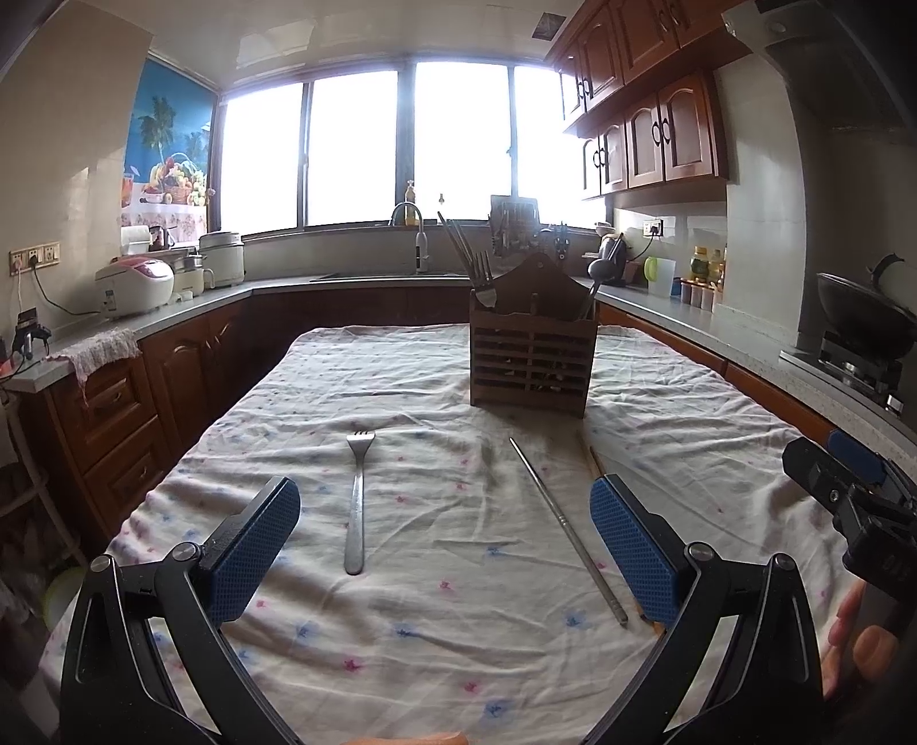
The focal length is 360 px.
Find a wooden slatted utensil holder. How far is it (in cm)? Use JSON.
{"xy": [533, 355], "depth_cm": 39.2}
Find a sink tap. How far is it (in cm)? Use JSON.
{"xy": [422, 259], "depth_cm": 176.0}
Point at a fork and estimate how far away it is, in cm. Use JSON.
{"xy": [358, 440], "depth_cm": 32.5}
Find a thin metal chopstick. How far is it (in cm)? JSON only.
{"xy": [619, 611], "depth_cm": 15.6}
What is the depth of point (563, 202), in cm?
195.2
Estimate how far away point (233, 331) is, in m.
1.276
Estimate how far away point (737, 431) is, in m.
0.331
